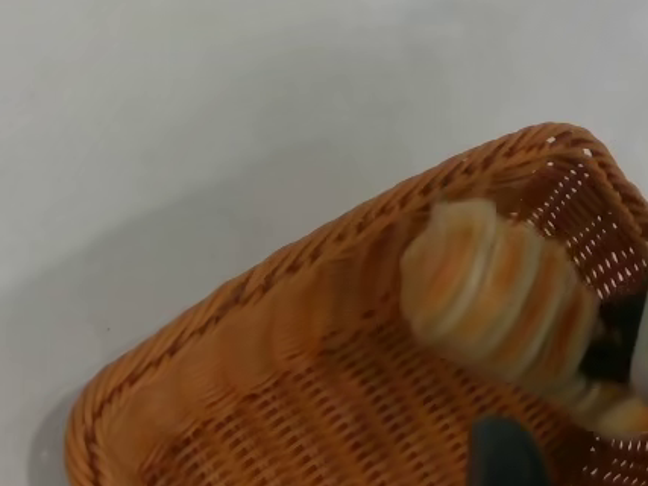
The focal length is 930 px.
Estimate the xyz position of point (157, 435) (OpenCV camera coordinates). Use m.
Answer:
(-0.073, 0.084, 0.404)

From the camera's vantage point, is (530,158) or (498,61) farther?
(498,61)

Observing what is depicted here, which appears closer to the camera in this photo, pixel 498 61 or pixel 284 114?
pixel 284 114

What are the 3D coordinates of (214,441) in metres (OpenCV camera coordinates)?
(-0.050, 0.092, 0.427)

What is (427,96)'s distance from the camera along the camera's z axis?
0.544m

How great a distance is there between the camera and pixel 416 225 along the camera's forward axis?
42.8 centimetres

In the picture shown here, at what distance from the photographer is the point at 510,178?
449 mm

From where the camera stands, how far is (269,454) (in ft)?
1.417

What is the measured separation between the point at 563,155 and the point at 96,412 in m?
0.251

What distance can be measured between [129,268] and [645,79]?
357 mm

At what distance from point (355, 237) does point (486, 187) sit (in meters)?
0.078

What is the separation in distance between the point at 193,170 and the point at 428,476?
0.640 feet

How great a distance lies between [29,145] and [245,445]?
0.179m

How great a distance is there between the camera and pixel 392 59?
21.40 inches

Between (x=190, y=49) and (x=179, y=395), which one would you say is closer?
(x=179, y=395)

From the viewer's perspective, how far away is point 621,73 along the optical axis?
23.50 inches

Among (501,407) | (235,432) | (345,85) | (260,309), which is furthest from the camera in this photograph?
(345,85)

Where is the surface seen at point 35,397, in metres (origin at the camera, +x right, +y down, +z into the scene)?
(-0.129, 0.069, 0.419)

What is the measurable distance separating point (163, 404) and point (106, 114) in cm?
16.6

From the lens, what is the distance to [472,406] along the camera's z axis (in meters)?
0.470

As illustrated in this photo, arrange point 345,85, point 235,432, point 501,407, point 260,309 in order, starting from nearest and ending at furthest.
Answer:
point 260,309 → point 235,432 → point 501,407 → point 345,85

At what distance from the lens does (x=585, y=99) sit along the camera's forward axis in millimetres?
581

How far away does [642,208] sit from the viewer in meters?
0.441
